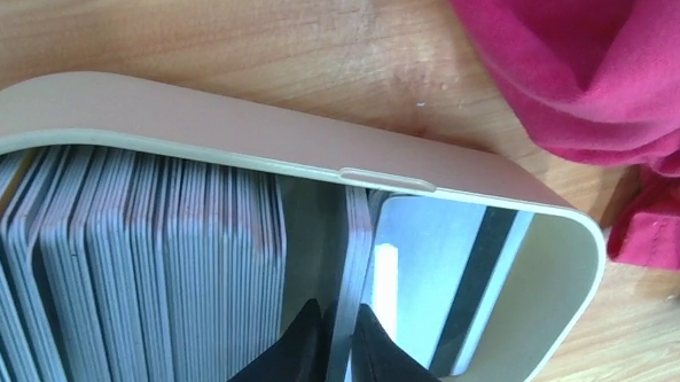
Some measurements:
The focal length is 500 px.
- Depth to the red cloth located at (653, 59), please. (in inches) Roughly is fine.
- about 4 inches
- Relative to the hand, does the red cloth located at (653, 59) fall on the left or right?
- right
